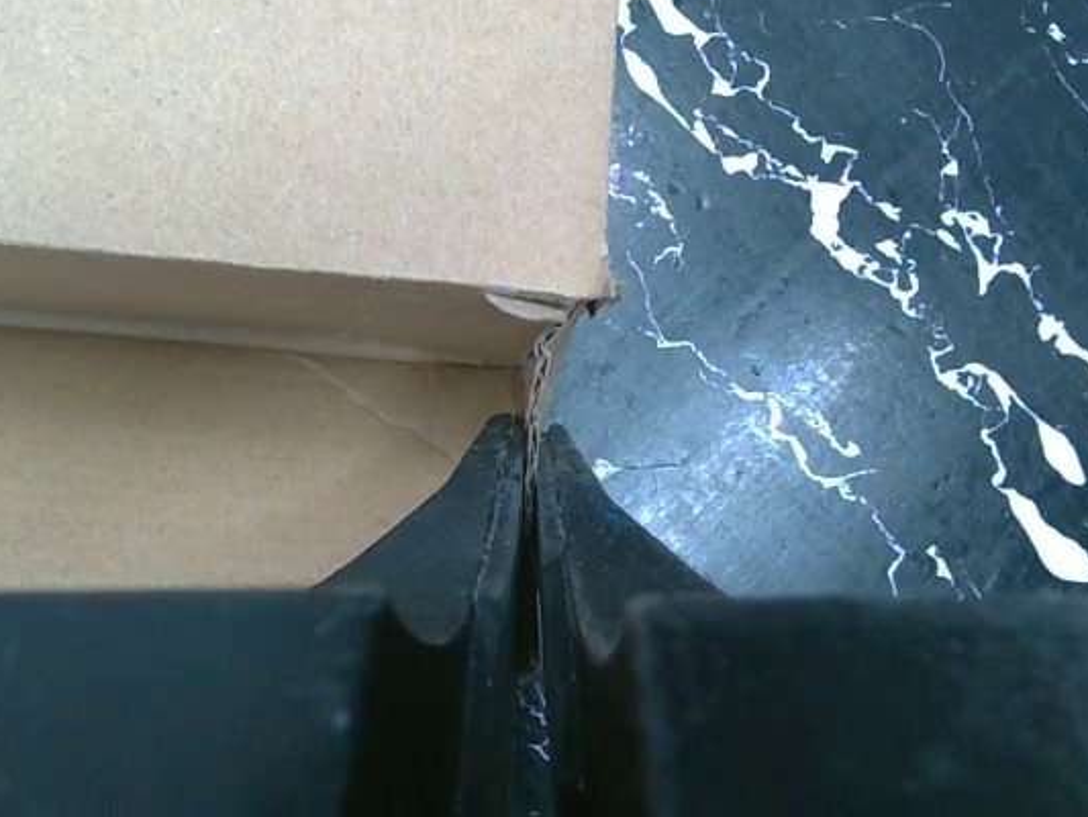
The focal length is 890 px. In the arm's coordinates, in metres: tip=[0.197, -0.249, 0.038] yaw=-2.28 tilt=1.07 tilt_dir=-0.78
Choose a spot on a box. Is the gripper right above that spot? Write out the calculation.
Box: at (172, 97)
Going straight down, the gripper lands at: (515, 447)
Gap right in the picture ≈ -0.050 m
Gap up in the picture ≈ 0.039 m
Picture right, in the arm's axes = (cos(yaw), sin(yaw)) = (cos(-2.28), sin(-2.28)) = (-0.651, -0.759)
Picture up, in the arm's axes = (-sin(yaw), cos(yaw)) = (0.759, -0.651)
Move = gap right × picture right + gap up × picture up = -0.050 × (-0.651, -0.759) + 0.039 × (0.759, -0.651) = (0.062, 0.013) m
Goal = tip + move = (0.197, -0.249) + (0.062, 0.013) = (0.259, -0.236) m
Distance to move = √(0.062² + 0.013²) = 0.063 m
Lined up (within 0.02 m)? 0.063 ≥ 0.02, so no
